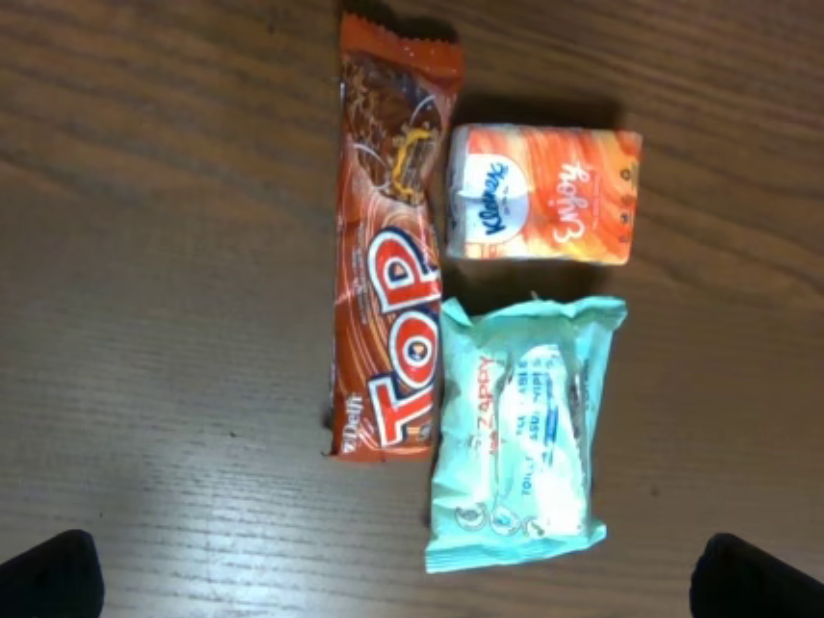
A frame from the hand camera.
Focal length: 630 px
fingertips to the mint-green tissue pack at column 528, row 353 along approach axis:
16 cm
left or right from the jaws to the mint-green tissue pack at column 528, row 353:
Right
the orange Kleenex pack at column 540, row 180 forward offset from the gripper tips along the gripper's pointing direction:
18 cm
hand lateral shift for the orange Kleenex pack at column 540, row 180:
Right by 6 cm
Wrist image vertical direction from the tool axis for the orange Kleenex pack at column 540, row 180:
Up
